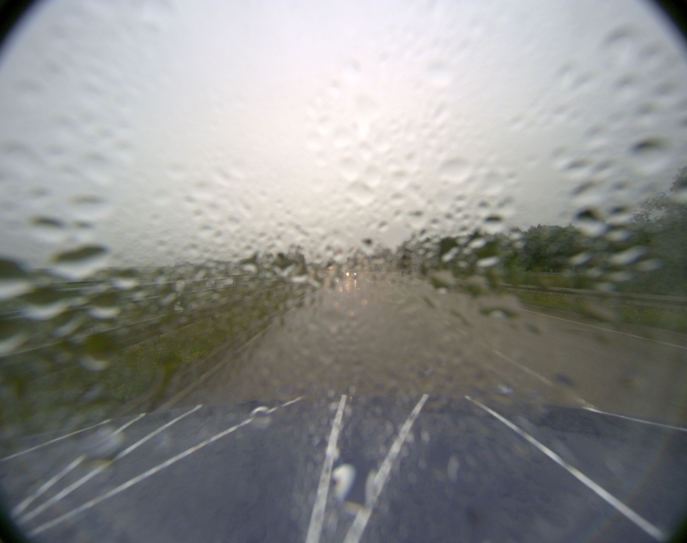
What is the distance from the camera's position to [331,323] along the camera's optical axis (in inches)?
297

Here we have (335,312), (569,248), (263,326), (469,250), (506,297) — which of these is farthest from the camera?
(569,248)

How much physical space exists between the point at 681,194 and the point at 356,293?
14.1 metres

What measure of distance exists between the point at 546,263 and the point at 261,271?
85.9 metres

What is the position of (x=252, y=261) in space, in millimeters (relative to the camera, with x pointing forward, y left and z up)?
(48326, 18382, 2513)

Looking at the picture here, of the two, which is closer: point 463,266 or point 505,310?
point 505,310

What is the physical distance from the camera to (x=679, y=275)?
859cm

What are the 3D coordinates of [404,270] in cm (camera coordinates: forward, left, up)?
(5373, -1339, 74)

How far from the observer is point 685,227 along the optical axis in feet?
26.7

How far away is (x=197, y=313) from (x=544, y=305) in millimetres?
11840

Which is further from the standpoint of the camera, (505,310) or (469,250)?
(469,250)

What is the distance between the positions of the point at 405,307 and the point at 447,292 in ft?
29.3

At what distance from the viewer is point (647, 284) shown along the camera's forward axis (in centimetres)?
884

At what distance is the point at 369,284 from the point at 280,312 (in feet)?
55.1

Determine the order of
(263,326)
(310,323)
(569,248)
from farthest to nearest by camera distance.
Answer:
(569,248), (310,323), (263,326)

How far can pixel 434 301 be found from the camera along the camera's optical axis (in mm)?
12455

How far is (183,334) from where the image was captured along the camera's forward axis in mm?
4520

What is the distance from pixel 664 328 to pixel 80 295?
14472 millimetres

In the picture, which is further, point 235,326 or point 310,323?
point 310,323

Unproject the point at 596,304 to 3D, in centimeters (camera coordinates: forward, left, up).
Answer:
(771, -803, -97)

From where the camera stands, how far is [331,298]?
46.3 feet

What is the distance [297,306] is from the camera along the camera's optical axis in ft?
36.5

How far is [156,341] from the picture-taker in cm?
390
